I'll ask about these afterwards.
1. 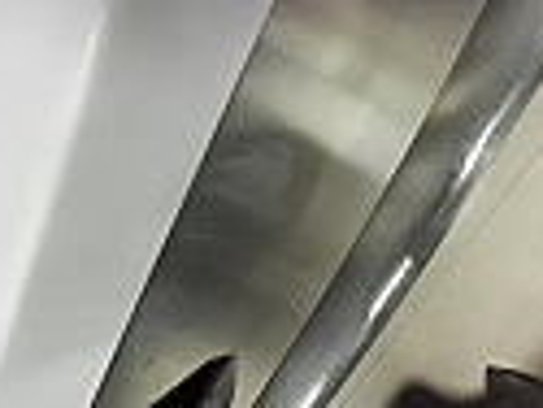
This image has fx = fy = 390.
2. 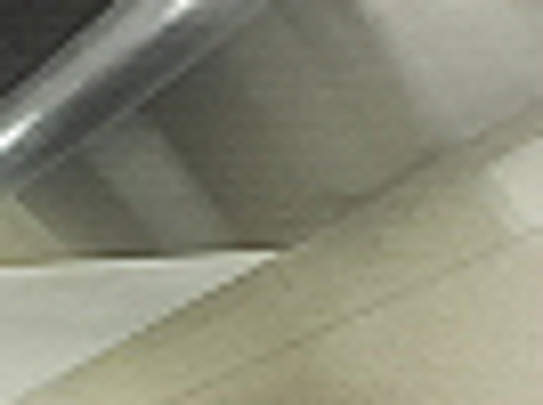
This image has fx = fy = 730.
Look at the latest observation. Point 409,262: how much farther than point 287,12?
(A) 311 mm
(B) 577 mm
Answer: B
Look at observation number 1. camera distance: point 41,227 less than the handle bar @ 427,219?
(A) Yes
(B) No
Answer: A
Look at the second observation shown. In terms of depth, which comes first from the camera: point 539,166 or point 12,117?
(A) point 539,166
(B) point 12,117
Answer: B
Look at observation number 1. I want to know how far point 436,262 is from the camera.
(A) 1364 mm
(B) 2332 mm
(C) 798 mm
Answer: C
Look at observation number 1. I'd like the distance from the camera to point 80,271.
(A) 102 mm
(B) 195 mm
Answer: A
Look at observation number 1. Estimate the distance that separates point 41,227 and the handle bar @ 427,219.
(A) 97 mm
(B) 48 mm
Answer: A
